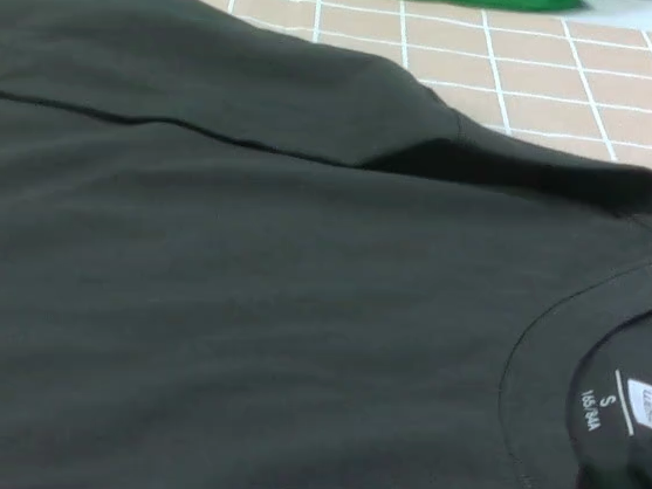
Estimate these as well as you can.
Question: Which of the spot at pixel (541,2) or the spot at pixel (90,348) is the shorter distance from the camera? Format: JSON
Answer: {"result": "spot at pixel (90,348)"}

Question: Between the spot at pixel (91,174) and the spot at pixel (282,165), what's the distance? (in cm) No need to be exact. Format: JSON
Answer: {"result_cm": 8}

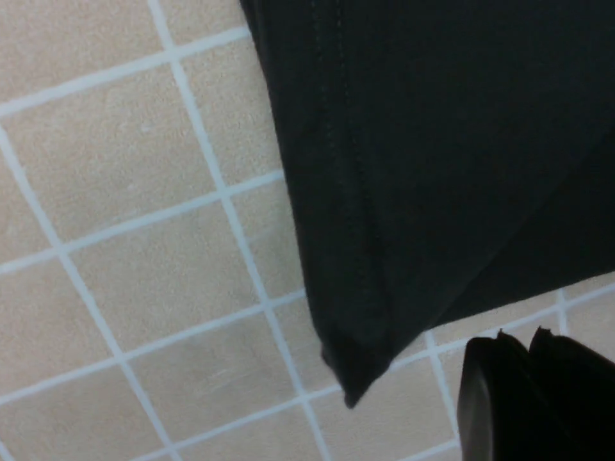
Question: Which of the spot at pixel (27,292) or the spot at pixel (25,68) is the shorter distance from the camera? Format: JSON
Answer: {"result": "spot at pixel (25,68)"}

Question: Between the spot at pixel (25,68) and the spot at pixel (289,251), what's the distance? (in cm) No need to be exact. Format: JSON
Answer: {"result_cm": 9}

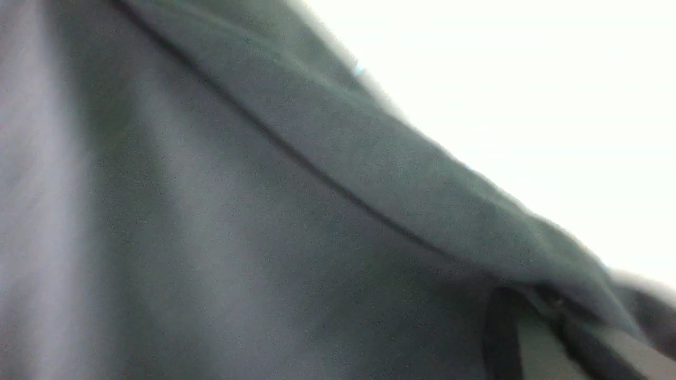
Question: Which of the spot at pixel (542,313) or the spot at pixel (303,19) is the shorter distance from the camera? Format: JSON
Answer: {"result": "spot at pixel (542,313)"}

Question: Between the spot at pixel (645,123) and the spot at pixel (303,19), what's the distance? (in cm) No need to be exact. Format: JSON
Answer: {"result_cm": 10}

